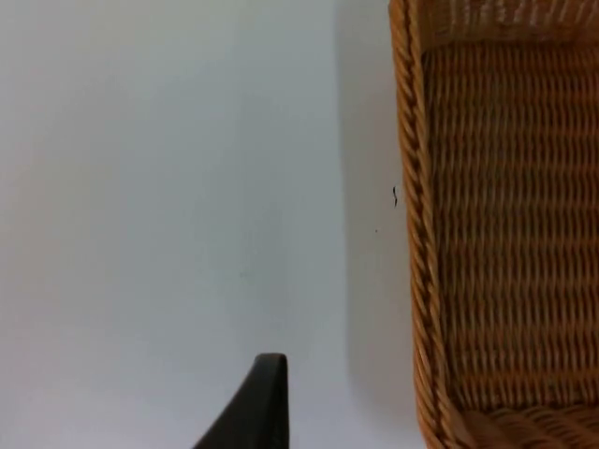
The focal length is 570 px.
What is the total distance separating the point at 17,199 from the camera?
0.34m

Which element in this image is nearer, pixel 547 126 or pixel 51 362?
pixel 51 362

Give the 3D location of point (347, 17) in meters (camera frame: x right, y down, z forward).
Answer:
(0.031, -0.149, 0.396)

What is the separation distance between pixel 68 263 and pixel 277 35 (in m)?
0.20

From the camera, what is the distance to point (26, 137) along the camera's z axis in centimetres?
35.4

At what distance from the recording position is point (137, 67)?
372mm

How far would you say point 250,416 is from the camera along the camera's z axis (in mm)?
116

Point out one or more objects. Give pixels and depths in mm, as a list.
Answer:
- brown woven wicker basket [416,235]: 296 mm

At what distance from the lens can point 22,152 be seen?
351mm

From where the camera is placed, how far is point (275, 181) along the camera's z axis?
361 mm

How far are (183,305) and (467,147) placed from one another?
0.659 feet

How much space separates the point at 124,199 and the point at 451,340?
211mm

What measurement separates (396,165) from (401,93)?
6.4 centimetres

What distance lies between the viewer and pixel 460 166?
0.36 m

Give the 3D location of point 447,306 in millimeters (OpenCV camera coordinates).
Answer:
(85, 42, 340)

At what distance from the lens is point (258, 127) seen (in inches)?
14.54
